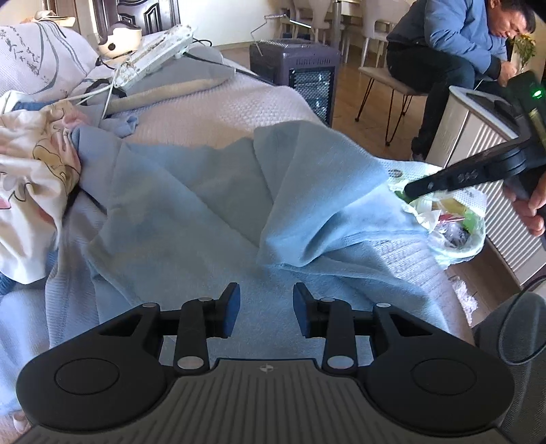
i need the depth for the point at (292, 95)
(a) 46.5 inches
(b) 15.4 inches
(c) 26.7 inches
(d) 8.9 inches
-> (b) 15.4 inches
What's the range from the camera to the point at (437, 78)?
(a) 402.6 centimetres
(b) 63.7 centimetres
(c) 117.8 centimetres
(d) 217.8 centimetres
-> (b) 63.7 centimetres
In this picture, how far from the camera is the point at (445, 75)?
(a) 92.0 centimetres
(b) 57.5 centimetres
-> (b) 57.5 centimetres
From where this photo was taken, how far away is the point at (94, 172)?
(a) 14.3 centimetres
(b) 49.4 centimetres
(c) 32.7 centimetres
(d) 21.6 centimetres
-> (d) 21.6 centimetres
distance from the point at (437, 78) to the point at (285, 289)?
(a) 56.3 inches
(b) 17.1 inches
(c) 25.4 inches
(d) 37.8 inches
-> (d) 37.8 inches
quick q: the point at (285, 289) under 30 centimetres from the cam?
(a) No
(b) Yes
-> (b) Yes
